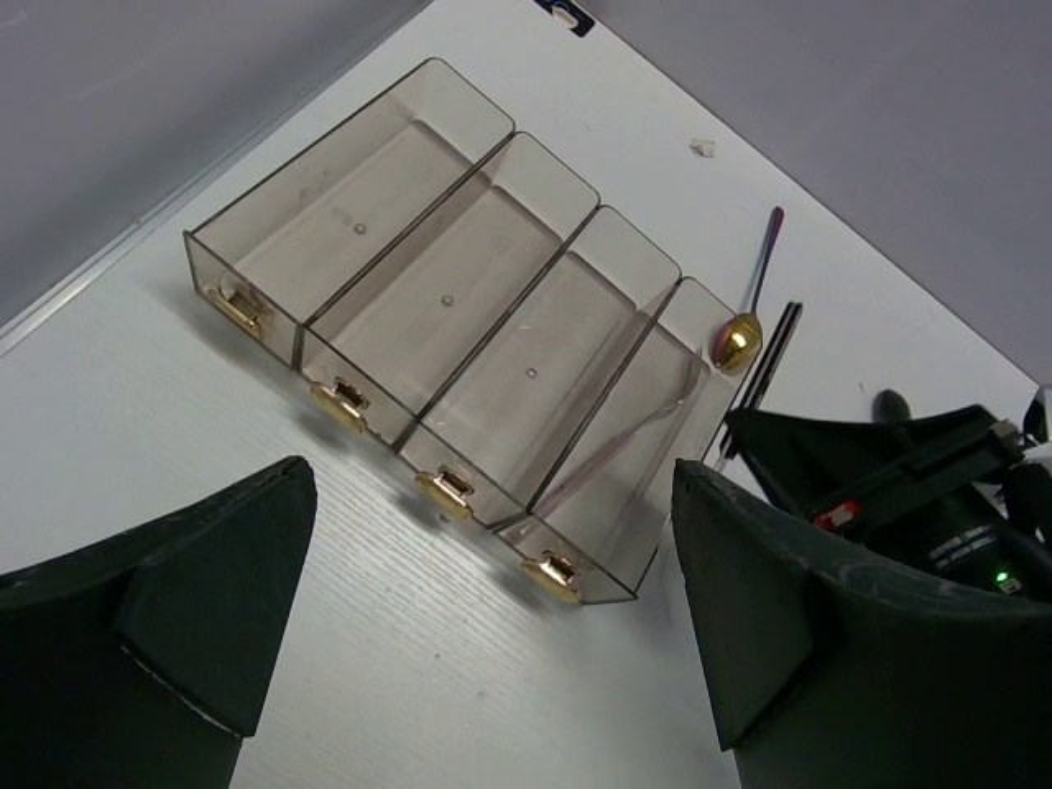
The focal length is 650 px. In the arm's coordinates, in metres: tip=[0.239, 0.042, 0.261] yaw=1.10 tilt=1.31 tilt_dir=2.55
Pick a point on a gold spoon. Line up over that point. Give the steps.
Gold spoon: at (740, 337)
Where the gripper would land: (332, 592)
Gap right in the picture ≈ 0.284 m
Gap up in the picture ≈ 0.201 m
Picture right, in the arm's axes = (cos(yaw), sin(yaw)) = (cos(1.10), sin(1.10)) = (0.454, 0.891)
Picture up, in the arm's axes = (-sin(yaw), cos(yaw)) = (-0.891, 0.454)
Move = gap right · picture right + gap up · picture up = 0.284 · (0.454, 0.891) + 0.201 · (-0.891, 0.454) = (-0.050, 0.344) m
Goal = tip + move = (0.239, 0.042) + (-0.050, 0.344) = (0.189, 0.386) m
Length of the move = √((-0.050)² + 0.344²) = 0.348 m
Lined up already (within 0.02 m)? 0.348 ≥ 0.02, so no
